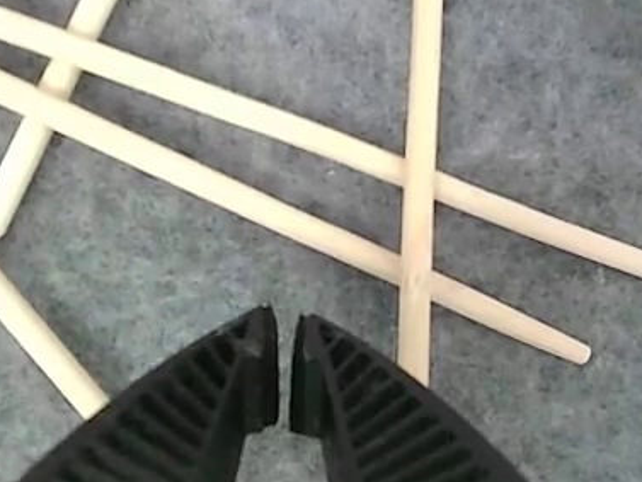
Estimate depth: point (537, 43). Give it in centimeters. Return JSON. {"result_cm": 16.0}
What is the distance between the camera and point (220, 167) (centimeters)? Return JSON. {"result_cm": 15.2}
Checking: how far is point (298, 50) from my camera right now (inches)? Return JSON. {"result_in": 6.1}
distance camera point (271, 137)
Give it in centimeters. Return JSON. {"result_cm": 15.3}
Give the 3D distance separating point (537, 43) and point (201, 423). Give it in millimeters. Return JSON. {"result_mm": 106}
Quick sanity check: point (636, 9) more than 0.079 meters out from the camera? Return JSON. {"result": true}
